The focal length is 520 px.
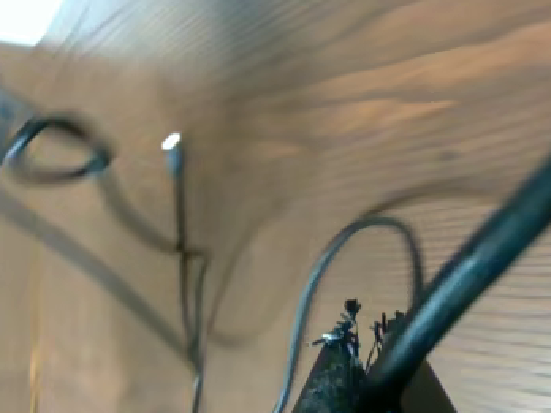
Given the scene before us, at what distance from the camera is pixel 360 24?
0.25 m

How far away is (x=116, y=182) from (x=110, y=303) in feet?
0.43

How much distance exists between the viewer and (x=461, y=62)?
0.645 feet

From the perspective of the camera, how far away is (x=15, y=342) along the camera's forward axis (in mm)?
971

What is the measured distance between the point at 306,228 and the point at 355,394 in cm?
21.4

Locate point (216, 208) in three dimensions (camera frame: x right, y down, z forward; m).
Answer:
(-0.041, 0.001, 0.381)

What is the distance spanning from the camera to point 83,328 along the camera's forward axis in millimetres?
695

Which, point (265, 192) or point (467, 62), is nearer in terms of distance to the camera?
point (467, 62)

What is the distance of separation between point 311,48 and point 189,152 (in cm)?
17.1

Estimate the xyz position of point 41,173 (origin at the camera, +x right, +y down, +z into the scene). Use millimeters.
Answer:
(-393, -58, 945)

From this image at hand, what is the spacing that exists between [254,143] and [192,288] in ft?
0.46

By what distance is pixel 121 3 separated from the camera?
58.3cm

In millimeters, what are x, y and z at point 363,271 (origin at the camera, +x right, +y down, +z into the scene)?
(43, 31, 247)

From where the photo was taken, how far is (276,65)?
314 mm

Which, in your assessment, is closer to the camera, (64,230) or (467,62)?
(467,62)

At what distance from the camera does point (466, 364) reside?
0.20m

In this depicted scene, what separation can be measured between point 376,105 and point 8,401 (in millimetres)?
956

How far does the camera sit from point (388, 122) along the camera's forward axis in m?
0.23

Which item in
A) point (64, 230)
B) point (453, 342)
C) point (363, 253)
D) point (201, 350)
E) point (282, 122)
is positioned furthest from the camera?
point (64, 230)

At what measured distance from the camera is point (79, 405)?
2.311ft

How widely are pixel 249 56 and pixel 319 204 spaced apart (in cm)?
12.5

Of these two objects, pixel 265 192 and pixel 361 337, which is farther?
pixel 265 192

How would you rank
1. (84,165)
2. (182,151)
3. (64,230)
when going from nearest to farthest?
(182,151) < (84,165) < (64,230)
